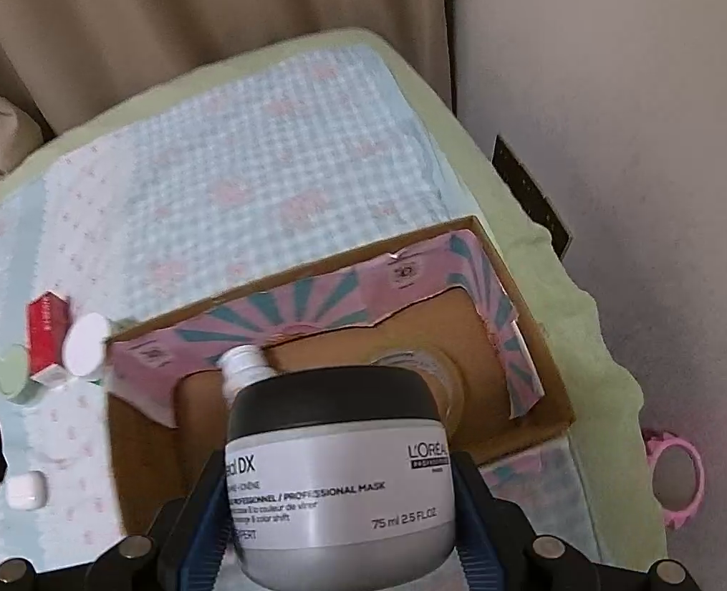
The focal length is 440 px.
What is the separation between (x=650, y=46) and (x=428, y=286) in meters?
0.351

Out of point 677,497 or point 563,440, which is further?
point 677,497

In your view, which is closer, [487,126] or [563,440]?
[563,440]

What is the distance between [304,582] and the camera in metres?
0.077

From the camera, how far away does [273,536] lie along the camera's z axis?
0.080 m

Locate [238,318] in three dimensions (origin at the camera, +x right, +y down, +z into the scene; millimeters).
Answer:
(-99, 17, 341)

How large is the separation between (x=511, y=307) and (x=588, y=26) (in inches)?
15.18

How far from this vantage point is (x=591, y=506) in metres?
0.299

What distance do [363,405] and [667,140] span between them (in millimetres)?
460

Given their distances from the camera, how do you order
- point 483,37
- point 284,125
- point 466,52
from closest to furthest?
1. point 284,125
2. point 483,37
3. point 466,52

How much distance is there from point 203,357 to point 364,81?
427mm

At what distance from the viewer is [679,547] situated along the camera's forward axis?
351 mm

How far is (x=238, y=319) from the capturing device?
13.50 inches

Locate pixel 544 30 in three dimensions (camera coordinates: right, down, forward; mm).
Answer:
(247, -367, 482)

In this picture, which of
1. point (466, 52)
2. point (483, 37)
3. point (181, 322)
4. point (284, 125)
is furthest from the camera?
point (466, 52)

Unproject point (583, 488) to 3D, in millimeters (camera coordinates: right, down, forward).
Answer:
(186, 154, 307)

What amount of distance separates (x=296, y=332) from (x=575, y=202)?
0.459 m

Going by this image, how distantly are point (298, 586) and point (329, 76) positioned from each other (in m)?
0.630

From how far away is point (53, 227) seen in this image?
532 millimetres

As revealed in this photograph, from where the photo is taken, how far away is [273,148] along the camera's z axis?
52.1 centimetres

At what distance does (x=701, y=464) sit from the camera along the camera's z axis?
1.235ft

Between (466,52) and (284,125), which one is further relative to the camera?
(466,52)

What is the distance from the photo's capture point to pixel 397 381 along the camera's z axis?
10.0 centimetres
